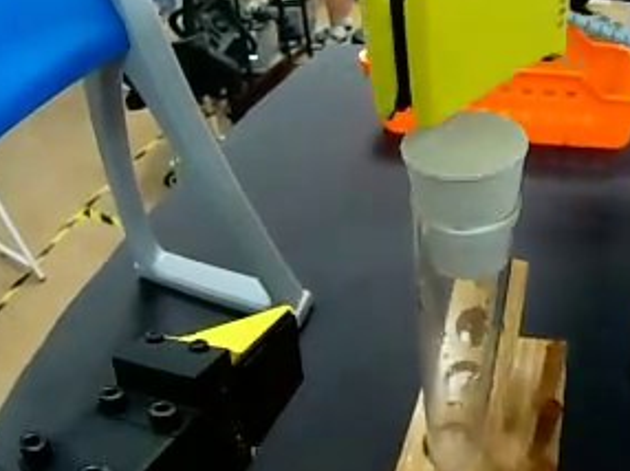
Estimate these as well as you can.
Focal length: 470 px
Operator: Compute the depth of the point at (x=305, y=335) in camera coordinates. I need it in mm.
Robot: Close to 325 mm.
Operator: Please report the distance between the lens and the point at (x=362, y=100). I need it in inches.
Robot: Roughly 22.0 in.
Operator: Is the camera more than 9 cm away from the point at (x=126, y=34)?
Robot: Yes
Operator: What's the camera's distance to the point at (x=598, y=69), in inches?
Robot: It's about 17.6 in away.
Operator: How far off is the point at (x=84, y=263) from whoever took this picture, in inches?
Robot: About 67.3 in from the camera.
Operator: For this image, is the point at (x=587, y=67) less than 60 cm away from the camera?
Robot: Yes
